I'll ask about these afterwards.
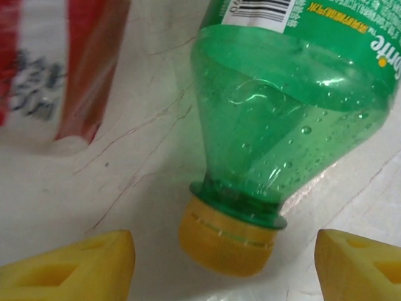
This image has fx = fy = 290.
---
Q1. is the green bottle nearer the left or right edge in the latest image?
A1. right

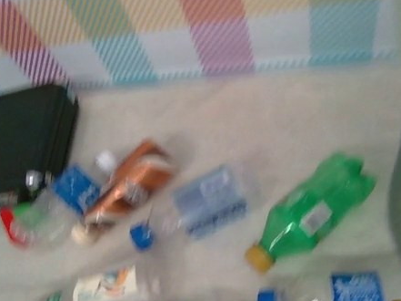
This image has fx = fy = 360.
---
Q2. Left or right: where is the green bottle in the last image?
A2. right

